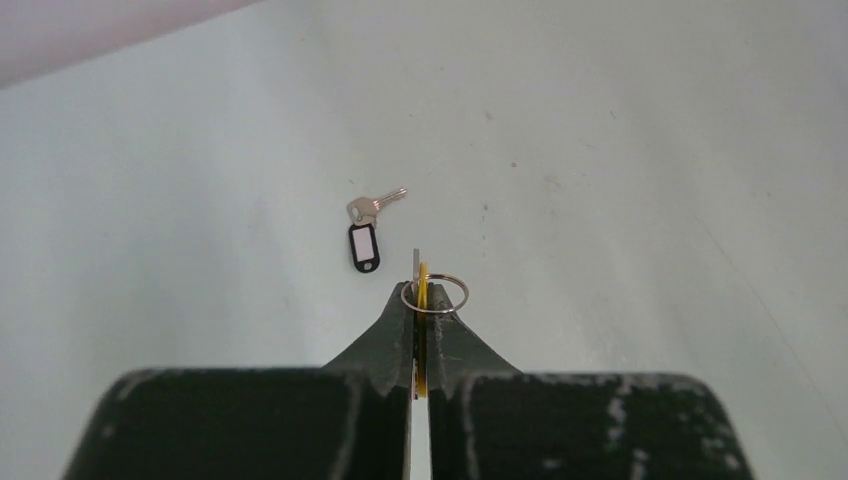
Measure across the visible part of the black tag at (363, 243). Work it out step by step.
Actual span: about 4.0 cm
Endpoints: (360, 226), (368, 272)
Span in pixels = sqrt((368 - 360)^2 + (272 - 226)^2) = 47 px
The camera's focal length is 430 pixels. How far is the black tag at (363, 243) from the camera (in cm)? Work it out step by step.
Distance from the camera = focal length * actual span / span in pixels = 430 * 4.0 / 47 = 36.6 cm
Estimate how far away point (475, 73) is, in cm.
40.3
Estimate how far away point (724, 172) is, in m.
0.383
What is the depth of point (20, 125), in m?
0.391
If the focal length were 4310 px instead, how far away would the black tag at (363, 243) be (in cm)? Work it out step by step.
Distance from the camera = focal length * actual span / span in pixels = 4310 * 4.0 / 47 = 366.8 cm
